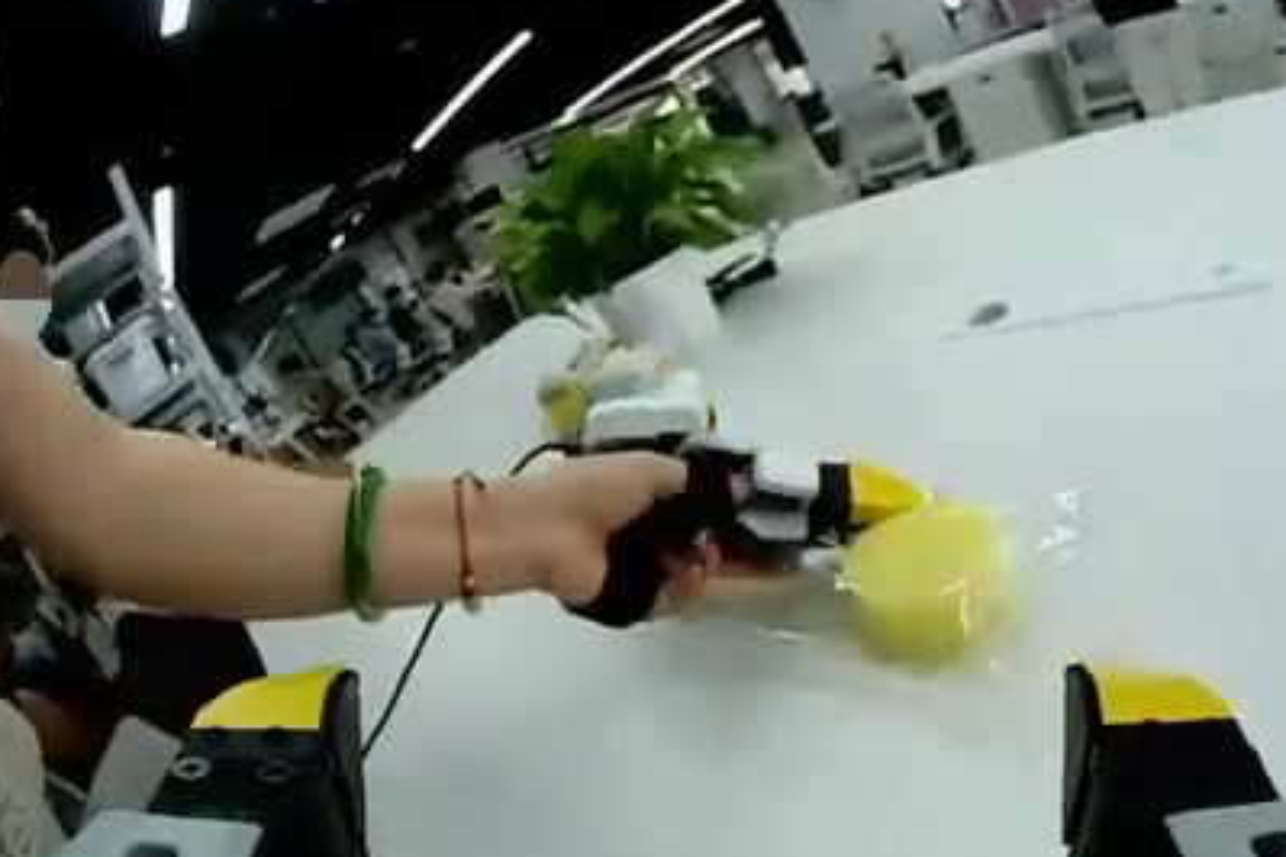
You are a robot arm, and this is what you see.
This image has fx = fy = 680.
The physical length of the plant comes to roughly 36.6 cm.
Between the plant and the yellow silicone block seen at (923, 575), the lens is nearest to the yellow silicone block.
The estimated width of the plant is 17.4 cm.
